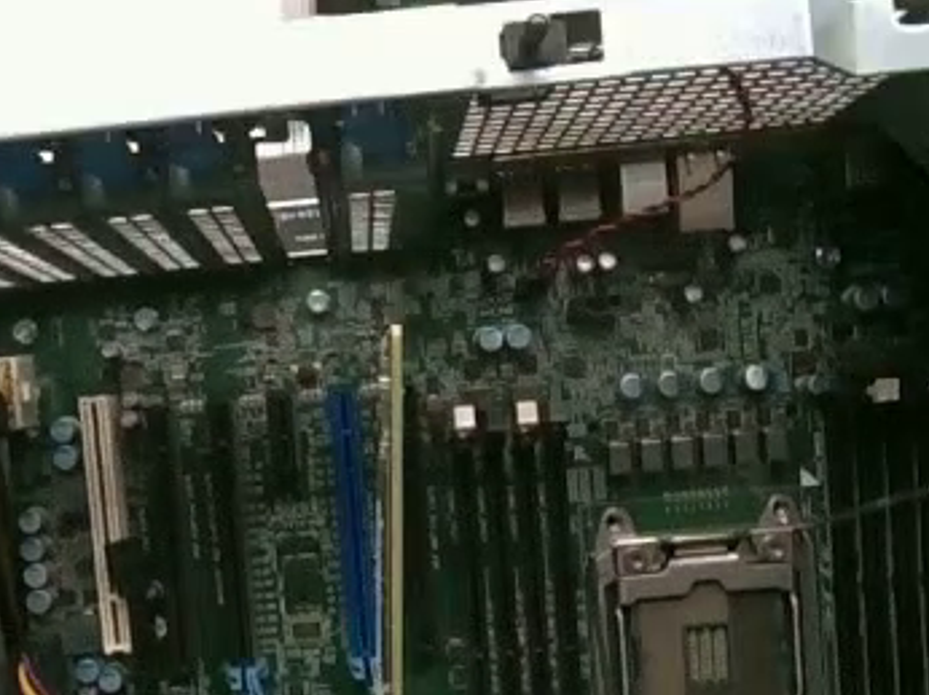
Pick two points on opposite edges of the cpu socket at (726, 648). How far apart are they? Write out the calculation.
Actual span ~ 7.3 cm
Endpoints: (597, 660), (813, 641)
Span in pixels = sqrt((813 - 597)**2 + (660 - 641)**2) = 217 px
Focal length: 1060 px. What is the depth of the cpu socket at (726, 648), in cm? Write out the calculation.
Distance = focal length * actual span / span in pixels = 1060 * 7.3 / 217 = 35.7 cm
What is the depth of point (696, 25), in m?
0.202
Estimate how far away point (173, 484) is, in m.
0.360
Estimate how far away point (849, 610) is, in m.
0.355
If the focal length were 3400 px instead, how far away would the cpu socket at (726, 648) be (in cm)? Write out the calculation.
Distance = focal length * actual span / span in pixels = 3400 * 7.3 / 217 = 114.4 cm
